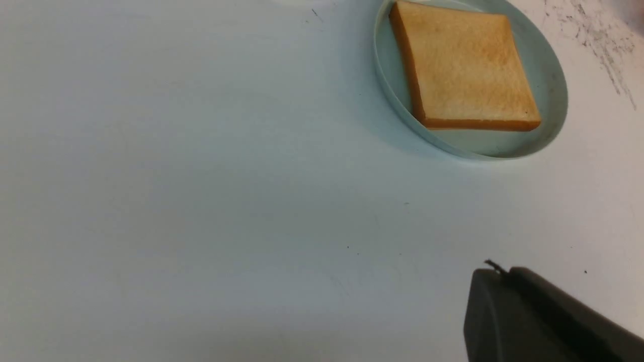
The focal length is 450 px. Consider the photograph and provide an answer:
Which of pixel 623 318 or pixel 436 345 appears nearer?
pixel 436 345

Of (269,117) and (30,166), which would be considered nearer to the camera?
(30,166)

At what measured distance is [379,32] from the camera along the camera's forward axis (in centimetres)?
37.6

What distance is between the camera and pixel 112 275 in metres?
0.252

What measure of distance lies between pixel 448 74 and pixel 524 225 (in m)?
0.133

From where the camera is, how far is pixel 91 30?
0.307 metres

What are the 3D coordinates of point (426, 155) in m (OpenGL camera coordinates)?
(0.078, 0.024, -0.351)

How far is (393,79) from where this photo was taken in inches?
14.16

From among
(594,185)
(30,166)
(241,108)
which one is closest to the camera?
(30,166)

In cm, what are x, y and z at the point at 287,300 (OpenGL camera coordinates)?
(-2.3, -6.9, -27.7)

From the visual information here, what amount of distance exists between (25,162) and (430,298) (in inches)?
10.36

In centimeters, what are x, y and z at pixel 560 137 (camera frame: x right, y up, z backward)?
(20.8, 4.4, -40.5)

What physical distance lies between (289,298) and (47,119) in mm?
182

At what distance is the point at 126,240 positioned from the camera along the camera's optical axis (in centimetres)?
26.2

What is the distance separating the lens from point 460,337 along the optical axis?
0.303 m

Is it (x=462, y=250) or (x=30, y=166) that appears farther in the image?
(x=462, y=250)

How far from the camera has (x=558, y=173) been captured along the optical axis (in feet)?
1.275

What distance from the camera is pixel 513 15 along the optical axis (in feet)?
1.377

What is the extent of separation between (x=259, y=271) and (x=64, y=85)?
0.555 ft

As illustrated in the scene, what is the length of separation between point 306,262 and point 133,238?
10.4 centimetres

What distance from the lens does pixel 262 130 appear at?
31.7cm

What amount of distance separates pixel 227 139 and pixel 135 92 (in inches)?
2.61

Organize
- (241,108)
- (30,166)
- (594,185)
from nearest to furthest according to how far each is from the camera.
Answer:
1. (30,166)
2. (241,108)
3. (594,185)
